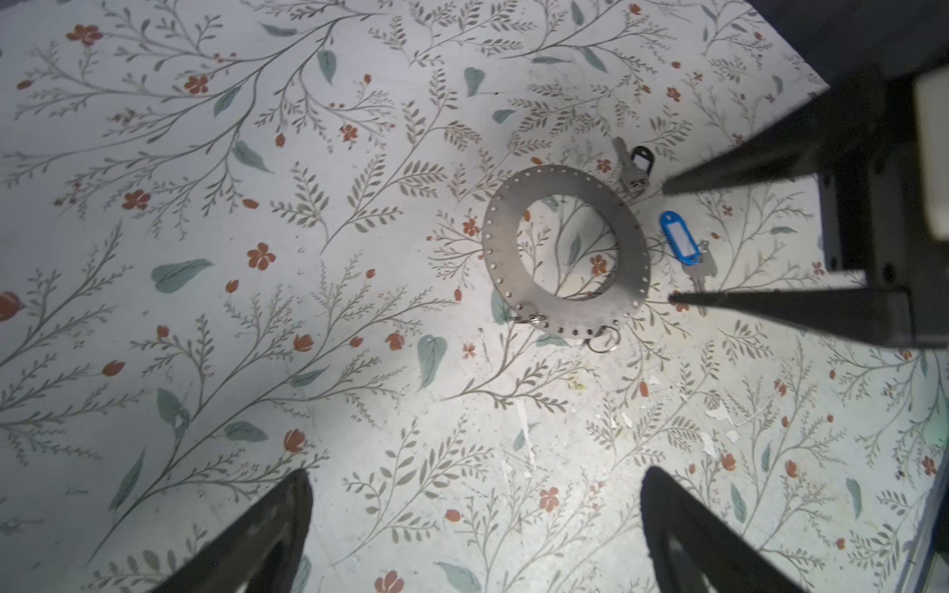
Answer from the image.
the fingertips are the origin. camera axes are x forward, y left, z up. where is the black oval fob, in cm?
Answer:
21.0, -15.4, 16.8
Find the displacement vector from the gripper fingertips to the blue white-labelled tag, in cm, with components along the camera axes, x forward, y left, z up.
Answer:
19.4, -17.7, 9.7
